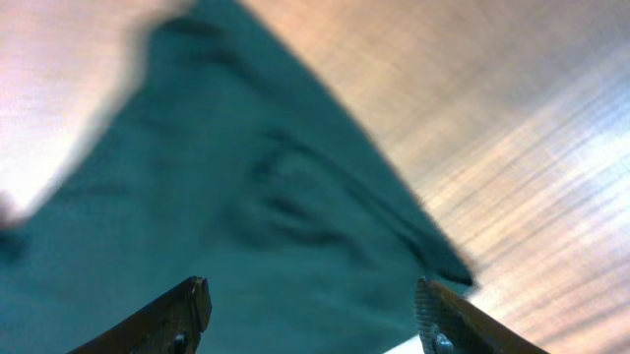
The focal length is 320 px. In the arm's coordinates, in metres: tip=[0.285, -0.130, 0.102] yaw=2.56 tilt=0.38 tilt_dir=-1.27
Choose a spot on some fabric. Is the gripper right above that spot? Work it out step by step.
Fabric: pixel (234, 188)
Spot straight below the gripper: (366, 197)
Offset right in the picture ≈ -0.096 m
Offset up in the picture ≈ -0.002 m
Picture right, in the arm's axes = (cos(yaw), sin(yaw)) = (cos(2.56), sin(2.56)) = (-0.836, 0.549)
Picture up, in the arm's axes = (-sin(yaw), cos(yaw)) = (-0.549, -0.836)
Move = offset right · picture right + offset up · picture up = -0.096 · (-0.836, 0.549) + (-0.002) · (-0.549, -0.836) = (0.081, -0.051) m
Goal = tip + move = (0.285, -0.130) + (0.081, -0.051) = (0.366, -0.181) m
Length of the move = √(0.081² + (-0.051)²) = 0.096 m
Lined up (within 0.02 m)? 0.096 ≥ 0.02, so no
